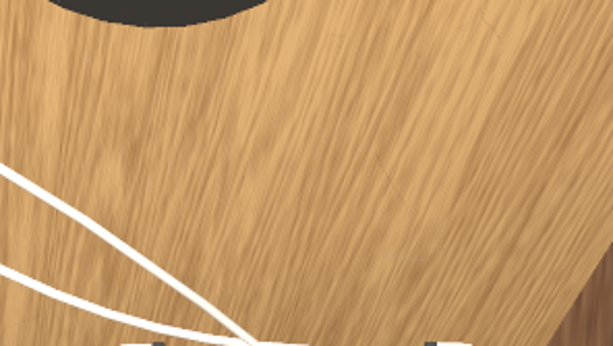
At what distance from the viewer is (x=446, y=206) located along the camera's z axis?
0.688ft

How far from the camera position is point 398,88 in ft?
0.620

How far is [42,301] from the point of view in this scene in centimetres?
21.7

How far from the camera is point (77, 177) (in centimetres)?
19.5

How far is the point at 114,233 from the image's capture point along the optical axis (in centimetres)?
20.6

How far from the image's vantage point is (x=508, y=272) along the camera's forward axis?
0.224 m
